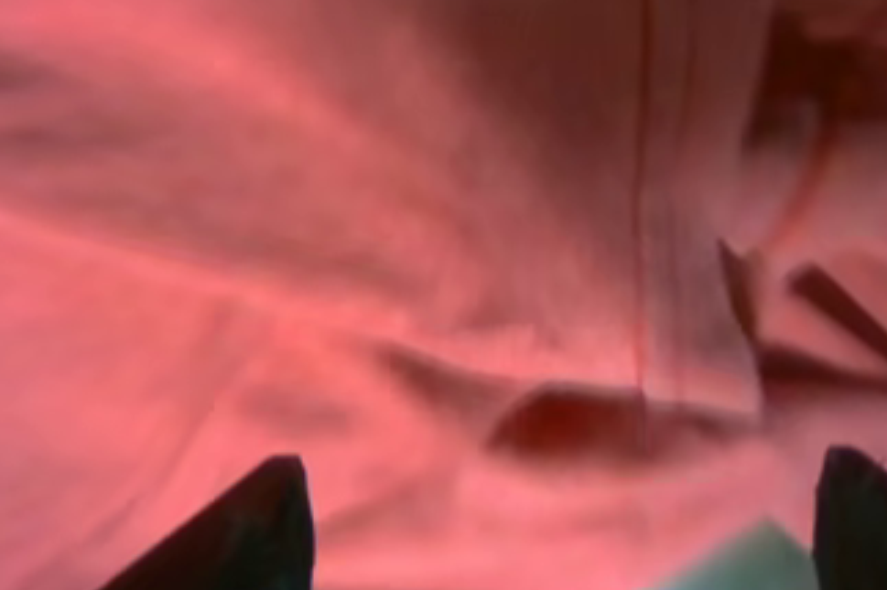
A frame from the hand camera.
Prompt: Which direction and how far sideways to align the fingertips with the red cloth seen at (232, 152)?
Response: 6.2 cm to the left, roughly.

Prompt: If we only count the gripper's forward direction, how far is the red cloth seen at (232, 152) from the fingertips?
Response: About 8.4 cm along the axis.

